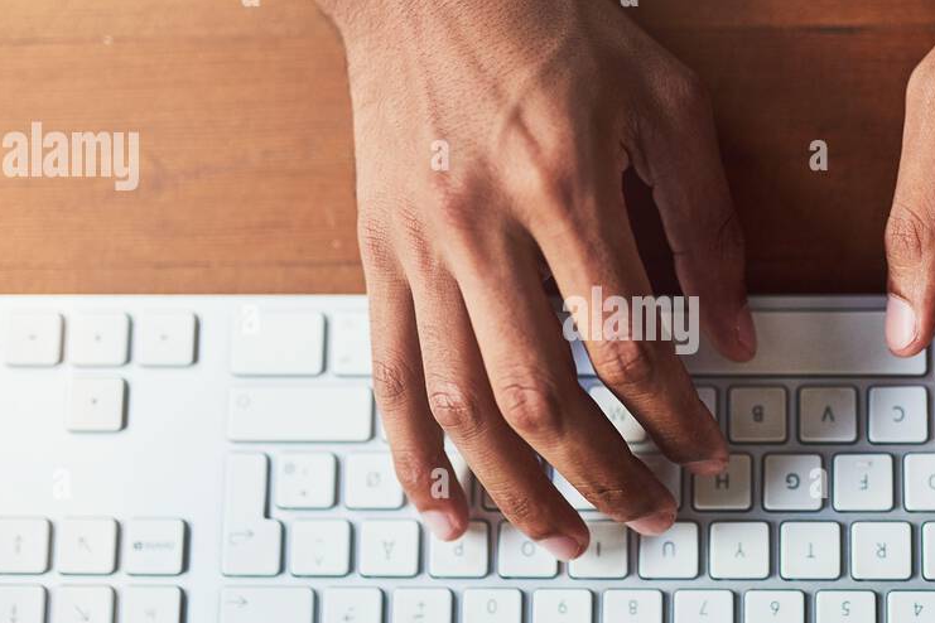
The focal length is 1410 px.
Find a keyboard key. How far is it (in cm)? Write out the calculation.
Pixel: (300, 414)
Edges: (227, 414), (374, 410)
Size in pixels = √((374 - 227)² + (414 - 410)²) = 147 px
Physical size ≈ 4.1 cm
Depth = focal length · physical size / size in pixels = 1410 · 4.1 / 147 = 39.3 cm
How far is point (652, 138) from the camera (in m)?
0.395
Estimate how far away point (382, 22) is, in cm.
39.8
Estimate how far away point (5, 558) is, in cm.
39.2
